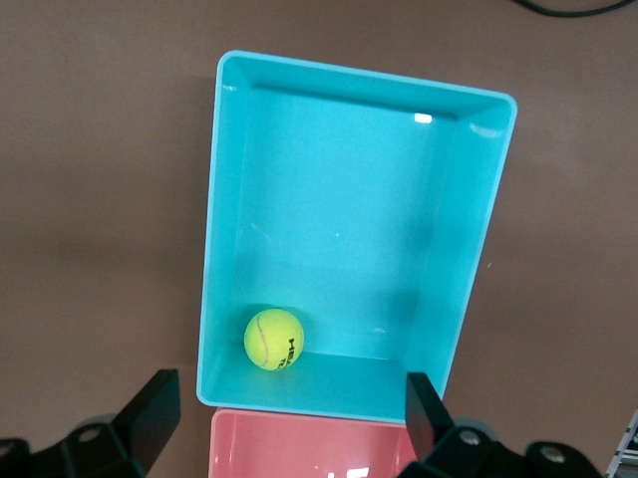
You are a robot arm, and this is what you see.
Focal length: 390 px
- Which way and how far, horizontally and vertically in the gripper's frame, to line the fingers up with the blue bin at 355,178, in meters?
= 0.050 right; 0.097 up
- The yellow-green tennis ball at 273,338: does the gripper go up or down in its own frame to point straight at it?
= down
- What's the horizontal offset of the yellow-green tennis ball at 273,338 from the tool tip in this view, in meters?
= 0.037 left
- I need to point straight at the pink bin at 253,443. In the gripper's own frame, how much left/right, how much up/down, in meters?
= 0.075 left; 0.245 down
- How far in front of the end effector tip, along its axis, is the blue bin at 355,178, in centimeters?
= 26.8
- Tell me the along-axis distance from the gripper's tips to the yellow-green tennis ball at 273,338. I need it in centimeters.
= 23.1
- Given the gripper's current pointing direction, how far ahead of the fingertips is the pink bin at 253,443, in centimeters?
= 31.3
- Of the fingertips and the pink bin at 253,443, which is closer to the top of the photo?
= the fingertips
